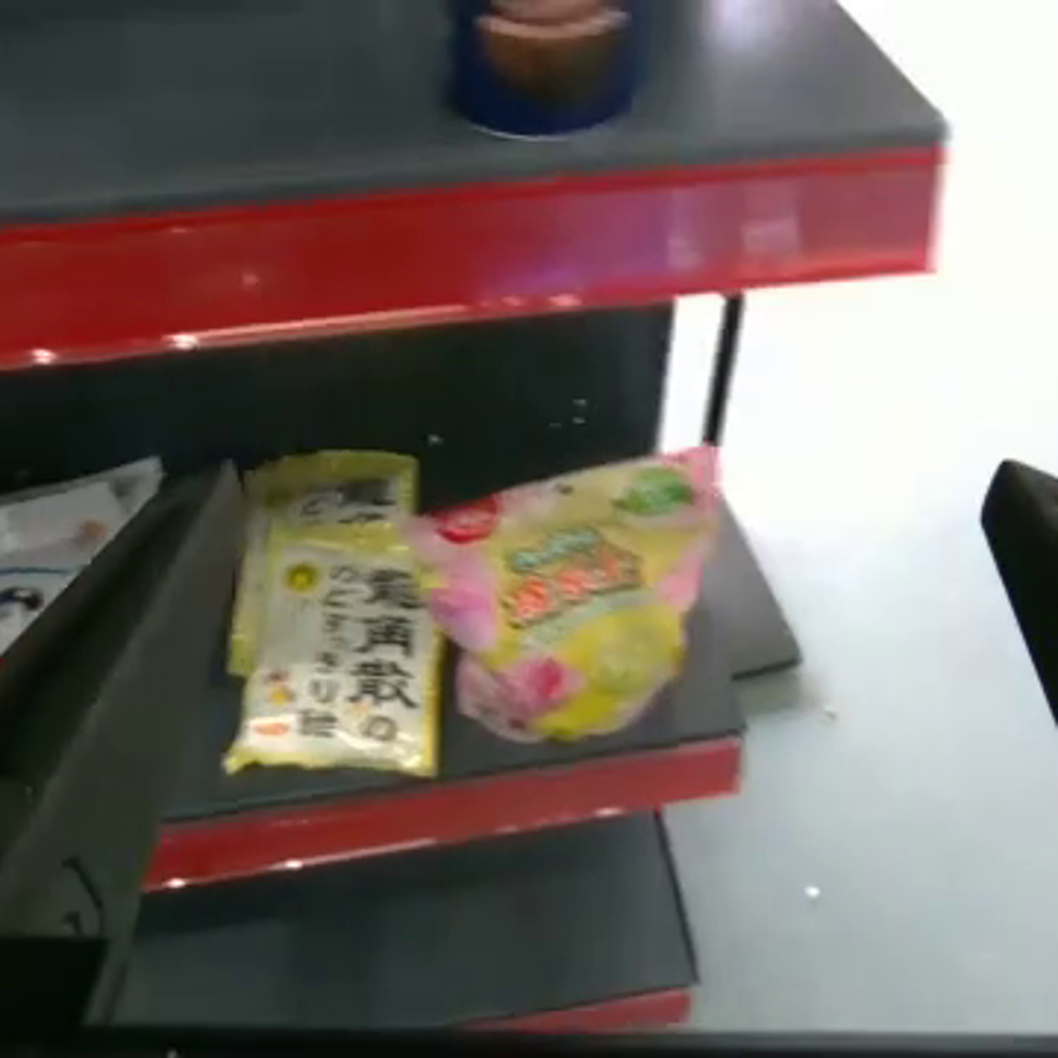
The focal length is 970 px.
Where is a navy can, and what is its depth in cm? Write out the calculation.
Position in the image: (548, 54)
Endpoints: (454, 67), (642, 67)
Size in the image = 642 − 454 = 188 px
Physical size ≈ 5.7 cm
Distance from the camera = focal length × physical size / size in the image = 970 × 5.7 / 188 = 29.4 cm
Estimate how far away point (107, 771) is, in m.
0.09
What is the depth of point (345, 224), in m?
0.28
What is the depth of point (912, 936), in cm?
109.4
